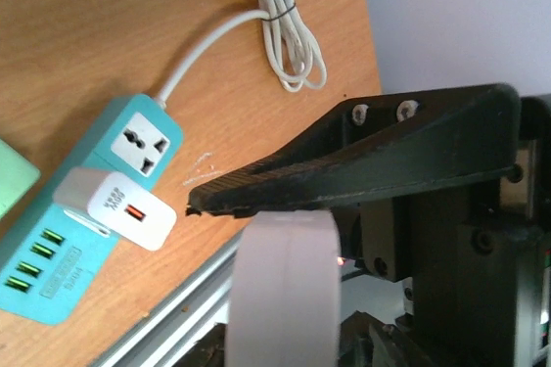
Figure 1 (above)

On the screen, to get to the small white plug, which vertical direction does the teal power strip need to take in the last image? up
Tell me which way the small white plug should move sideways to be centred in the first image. right
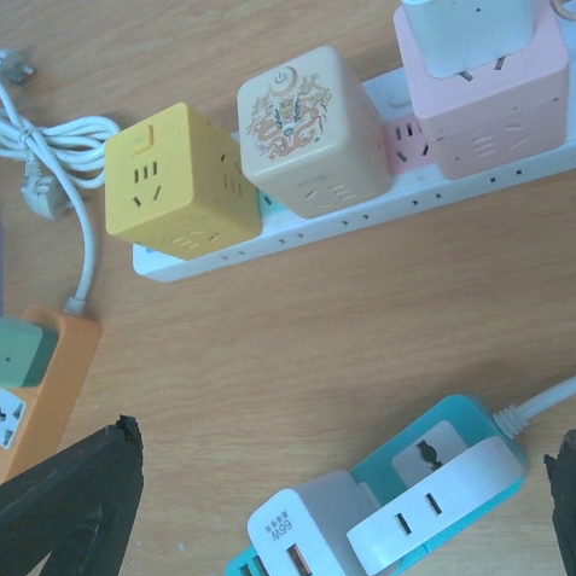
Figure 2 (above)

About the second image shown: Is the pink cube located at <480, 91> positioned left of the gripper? no
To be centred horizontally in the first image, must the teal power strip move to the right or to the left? right
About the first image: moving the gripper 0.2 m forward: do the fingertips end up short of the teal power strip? no
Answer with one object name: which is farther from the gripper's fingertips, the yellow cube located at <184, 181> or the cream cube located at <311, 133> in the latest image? the yellow cube
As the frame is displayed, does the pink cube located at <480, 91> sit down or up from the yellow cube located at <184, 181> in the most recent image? up
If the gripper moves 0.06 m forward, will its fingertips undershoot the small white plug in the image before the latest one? yes
